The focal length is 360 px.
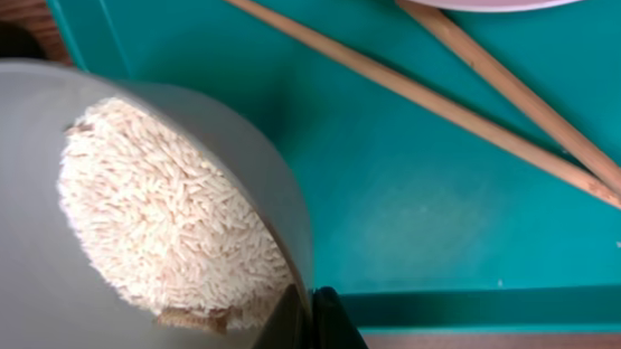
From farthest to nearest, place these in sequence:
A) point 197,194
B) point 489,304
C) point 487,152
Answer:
point 489,304 → point 487,152 → point 197,194

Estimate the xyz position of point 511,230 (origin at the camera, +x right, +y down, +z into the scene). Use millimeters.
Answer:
(92, 26, 164)

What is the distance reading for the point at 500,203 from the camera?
16.0 centimetres

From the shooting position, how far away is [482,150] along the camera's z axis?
152 mm

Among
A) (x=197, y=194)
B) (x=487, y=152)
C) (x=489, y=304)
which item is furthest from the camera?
(x=489, y=304)

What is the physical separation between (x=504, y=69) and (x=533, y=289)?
0.355 ft

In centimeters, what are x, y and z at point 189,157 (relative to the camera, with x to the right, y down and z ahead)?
(-3.5, -0.5, 10.5)

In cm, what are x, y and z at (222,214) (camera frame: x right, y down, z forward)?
(-2.7, 1.2, 11.0)

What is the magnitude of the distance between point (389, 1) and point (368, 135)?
0.05 meters

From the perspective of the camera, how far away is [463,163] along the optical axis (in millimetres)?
157

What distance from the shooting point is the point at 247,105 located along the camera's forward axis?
0.17m

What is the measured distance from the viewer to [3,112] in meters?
0.09

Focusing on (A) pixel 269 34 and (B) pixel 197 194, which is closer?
(B) pixel 197 194

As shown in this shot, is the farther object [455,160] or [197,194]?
[455,160]

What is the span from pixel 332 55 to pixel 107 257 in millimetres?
113

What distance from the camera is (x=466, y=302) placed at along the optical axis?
0.18 meters

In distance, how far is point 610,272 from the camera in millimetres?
162

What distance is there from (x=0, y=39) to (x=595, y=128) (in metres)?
0.26

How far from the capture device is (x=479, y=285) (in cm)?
18.0

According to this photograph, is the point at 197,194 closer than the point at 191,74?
Yes

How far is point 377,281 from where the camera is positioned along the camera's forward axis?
0.633 ft

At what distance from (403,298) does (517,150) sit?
94mm

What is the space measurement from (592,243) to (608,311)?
32 mm
